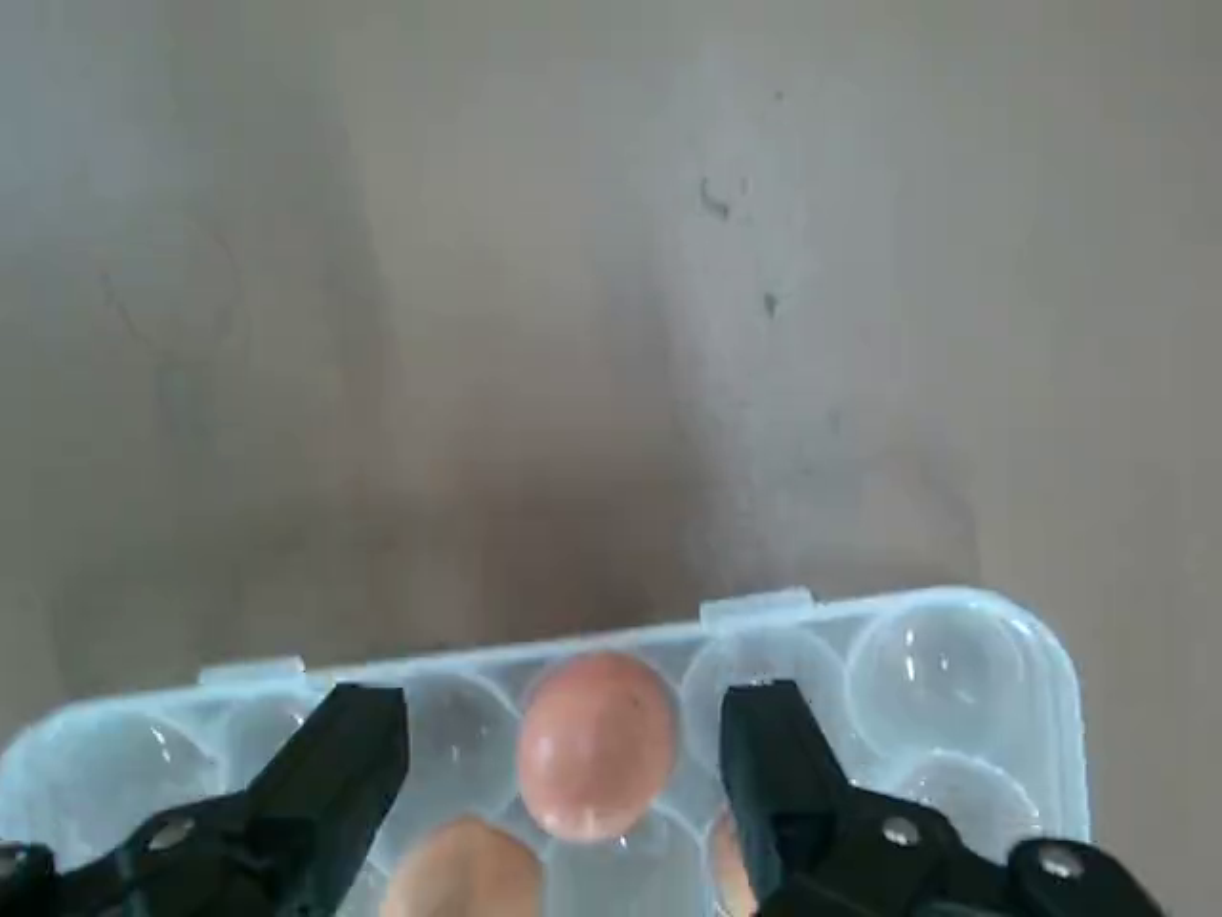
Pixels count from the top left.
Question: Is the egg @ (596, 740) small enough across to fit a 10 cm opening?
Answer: yep

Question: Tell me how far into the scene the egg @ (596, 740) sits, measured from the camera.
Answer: The depth is 19.3 cm.

